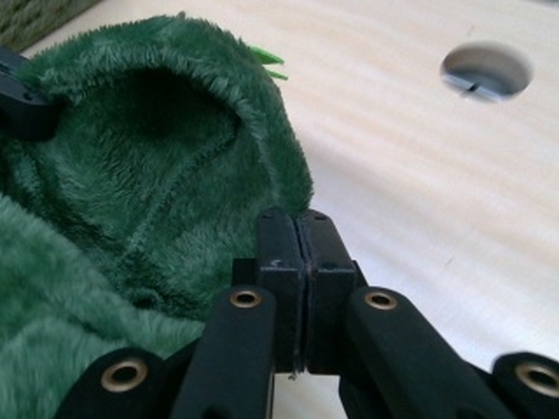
### Depth of the spot at pixel (399, 93) from the viewer, in millimeters? A rough figure will do. Format: JSON
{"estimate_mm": 235}

### Is the spot at pixel (74, 199) nearer the camera than the spot at pixel (455, 187) is? Format: JSON
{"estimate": true}

### Can you tell how far the spot at pixel (116, 219) is from the camera, in millimeters? A rough figure will do. Format: JSON
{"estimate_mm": 140}

### Which has the larger distance to the camera, the spot at pixel (343, 301) or the spot at pixel (327, 383)? Format: JSON
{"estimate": "spot at pixel (327, 383)"}

### how far is the spot at pixel (455, 187) from the spot at pixel (116, 219) in real life
[millimeters] A rough figure will do. Format: JSON
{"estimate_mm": 164}

### Tell me the distance from the viewpoint to the spot at pixel (341, 344). [millimeters] A rough figure will do. Format: JSON
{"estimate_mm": 76}

### Distance between the spot at pixel (341, 344) and the spot at pixel (399, 93) please
[millimeters] A rough figure will do. Format: JSON
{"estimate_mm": 196}

### what's the real distance the spot at pixel (343, 301) to the spot at pixel (74, 199)
[millimeters] A rough figure will do. Format: JSON
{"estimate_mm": 109}

